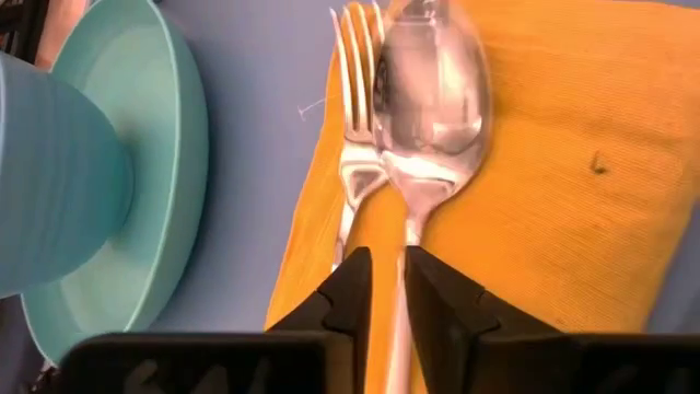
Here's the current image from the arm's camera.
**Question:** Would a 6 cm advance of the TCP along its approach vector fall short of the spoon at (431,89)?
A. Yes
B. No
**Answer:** B

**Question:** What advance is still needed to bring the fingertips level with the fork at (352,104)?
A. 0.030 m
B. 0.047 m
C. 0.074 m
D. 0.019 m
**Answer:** B

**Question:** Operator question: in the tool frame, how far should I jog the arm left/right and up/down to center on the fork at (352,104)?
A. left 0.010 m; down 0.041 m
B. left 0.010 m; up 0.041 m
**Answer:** B

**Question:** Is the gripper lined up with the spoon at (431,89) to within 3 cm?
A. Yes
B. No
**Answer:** B

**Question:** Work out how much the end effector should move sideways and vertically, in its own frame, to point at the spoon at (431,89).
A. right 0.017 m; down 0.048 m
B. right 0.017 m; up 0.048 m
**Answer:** B

